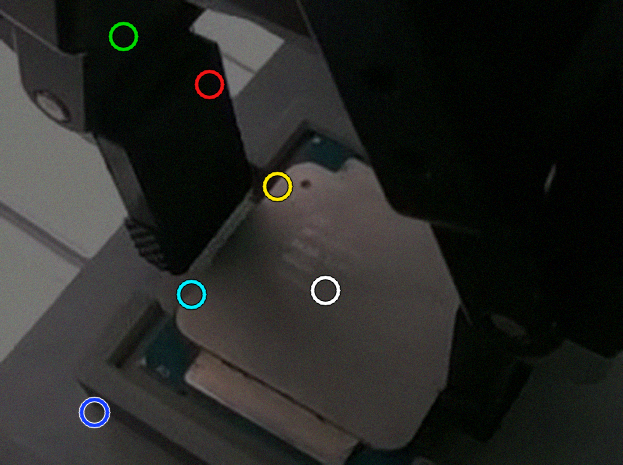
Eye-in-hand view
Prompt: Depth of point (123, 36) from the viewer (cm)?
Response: ~11.1 centimetres.

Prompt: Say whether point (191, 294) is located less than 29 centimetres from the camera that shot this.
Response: Yes.

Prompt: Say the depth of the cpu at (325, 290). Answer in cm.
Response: ~14.7 centimetres.

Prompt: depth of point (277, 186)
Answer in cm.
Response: ~15.8 centimetres.

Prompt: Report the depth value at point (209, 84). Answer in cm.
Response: ~13.8 centimetres.

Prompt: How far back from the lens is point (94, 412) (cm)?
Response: ~15.2 centimetres.

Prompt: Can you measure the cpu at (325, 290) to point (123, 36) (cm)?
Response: ~5.4 centimetres.

